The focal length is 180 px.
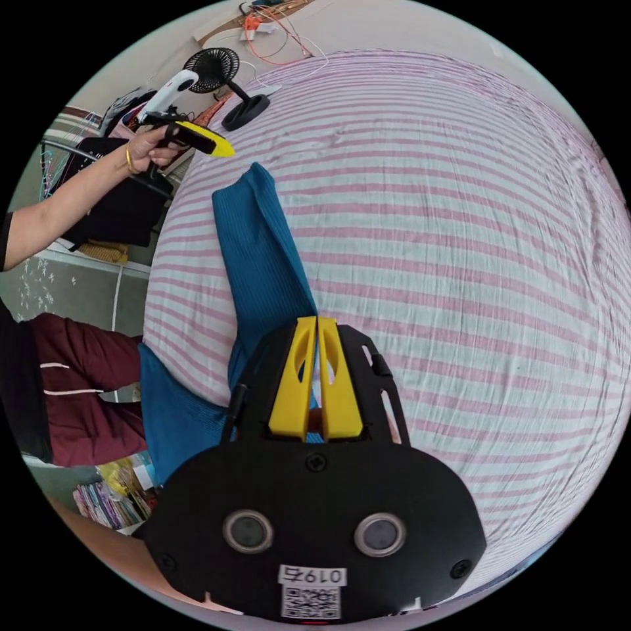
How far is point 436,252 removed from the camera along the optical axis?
18.2 cm

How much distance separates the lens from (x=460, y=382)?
16.6cm

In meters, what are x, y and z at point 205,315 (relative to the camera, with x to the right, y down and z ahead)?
(-0.215, -0.008, 0.309)

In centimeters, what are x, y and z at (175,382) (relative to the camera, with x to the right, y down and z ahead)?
(-32.8, 14.4, 32.9)

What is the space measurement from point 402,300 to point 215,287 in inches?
12.10

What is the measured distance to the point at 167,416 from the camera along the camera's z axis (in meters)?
0.350

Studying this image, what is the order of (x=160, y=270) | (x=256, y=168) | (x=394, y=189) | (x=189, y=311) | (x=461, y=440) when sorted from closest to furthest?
(x=461, y=440)
(x=394, y=189)
(x=256, y=168)
(x=189, y=311)
(x=160, y=270)

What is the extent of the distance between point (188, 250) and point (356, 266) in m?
0.394

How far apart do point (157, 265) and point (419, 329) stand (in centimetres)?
65.3

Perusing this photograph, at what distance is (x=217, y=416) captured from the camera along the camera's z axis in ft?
0.893

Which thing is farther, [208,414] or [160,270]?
[160,270]

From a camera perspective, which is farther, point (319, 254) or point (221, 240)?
point (221, 240)

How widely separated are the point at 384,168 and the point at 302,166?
13.9cm

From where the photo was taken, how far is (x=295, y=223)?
24.9cm

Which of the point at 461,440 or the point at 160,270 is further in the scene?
the point at 160,270

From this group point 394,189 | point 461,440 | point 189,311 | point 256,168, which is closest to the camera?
point 461,440

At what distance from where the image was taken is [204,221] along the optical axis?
0.338 m

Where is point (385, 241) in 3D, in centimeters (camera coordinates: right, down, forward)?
(8.1, -9.6, 20.4)

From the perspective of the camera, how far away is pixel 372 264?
0.209 m

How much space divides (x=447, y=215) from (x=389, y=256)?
0.098 meters

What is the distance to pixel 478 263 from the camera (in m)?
0.161

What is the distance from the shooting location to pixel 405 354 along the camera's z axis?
0.633 feet

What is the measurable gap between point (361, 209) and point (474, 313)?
7.53 inches
